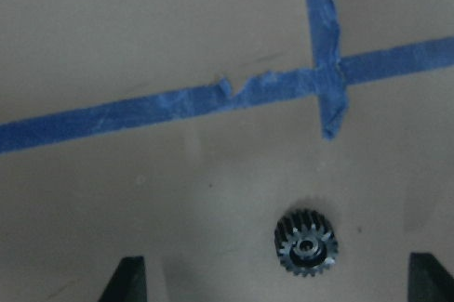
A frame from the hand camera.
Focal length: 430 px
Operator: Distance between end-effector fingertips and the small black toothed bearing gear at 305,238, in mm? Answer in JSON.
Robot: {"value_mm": 17}
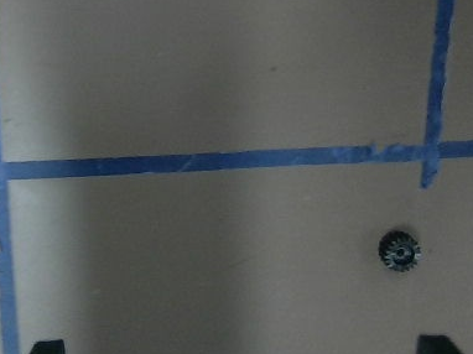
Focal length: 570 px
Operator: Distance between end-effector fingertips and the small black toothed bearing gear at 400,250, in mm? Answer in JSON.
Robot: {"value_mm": 207}
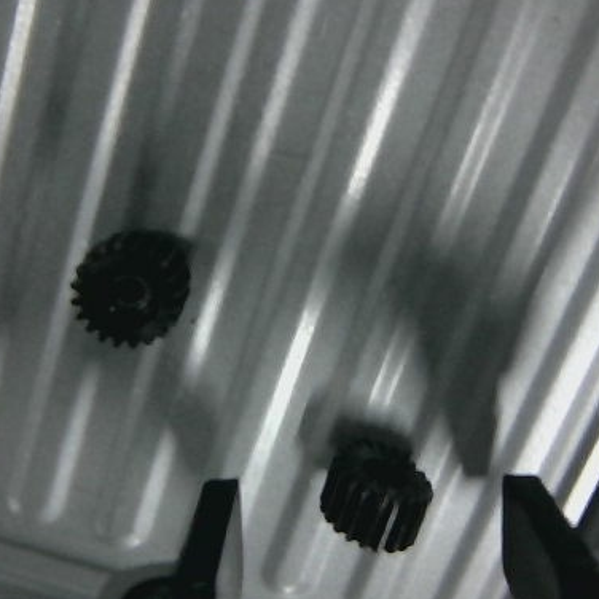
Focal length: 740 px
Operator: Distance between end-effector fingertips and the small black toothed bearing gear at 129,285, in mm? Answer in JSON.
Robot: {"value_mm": 73}
